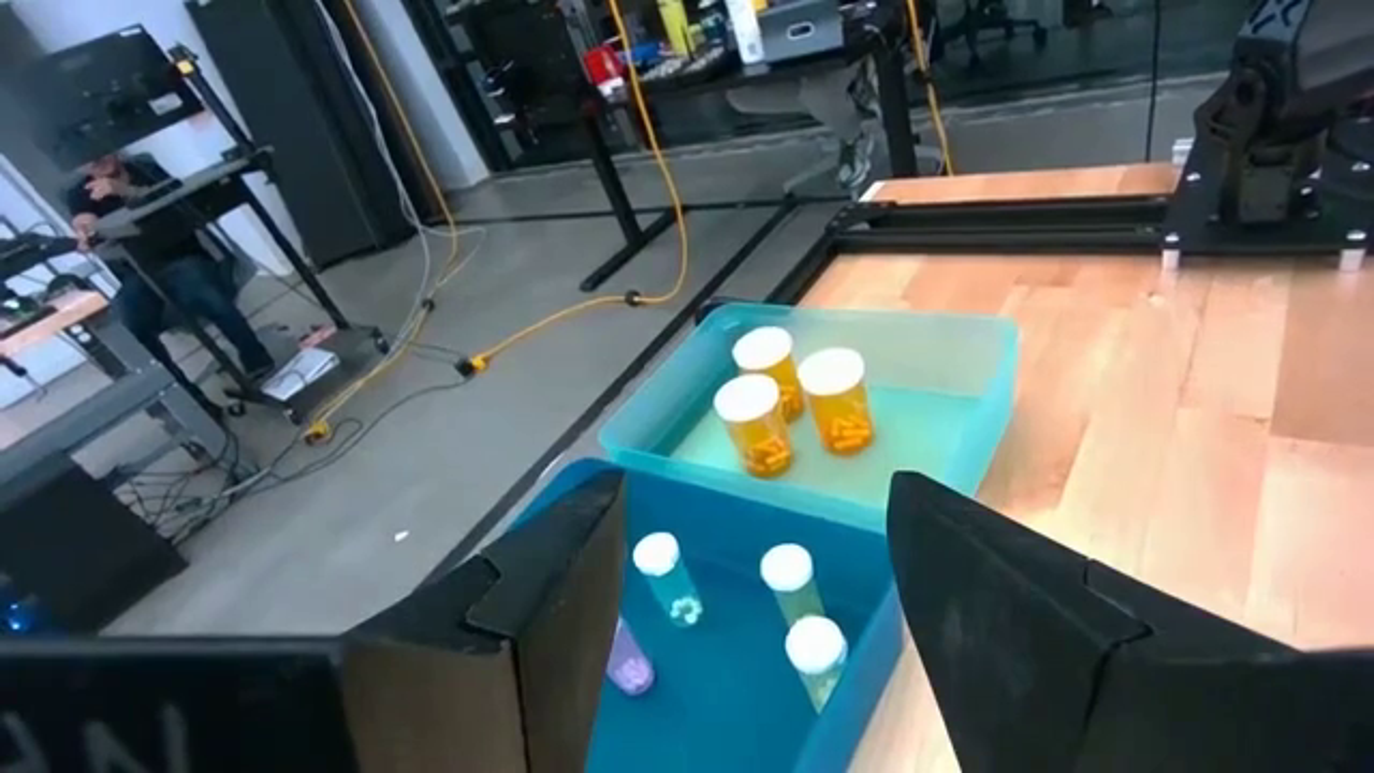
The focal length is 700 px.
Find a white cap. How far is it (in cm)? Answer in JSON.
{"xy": [819, 645], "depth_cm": 32.8}
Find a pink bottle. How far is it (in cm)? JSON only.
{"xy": [627, 666], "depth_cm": 39.8}
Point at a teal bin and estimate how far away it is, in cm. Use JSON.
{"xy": [937, 355], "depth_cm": 51.2}
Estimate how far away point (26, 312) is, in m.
2.335
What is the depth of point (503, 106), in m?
2.632
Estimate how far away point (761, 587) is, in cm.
44.3
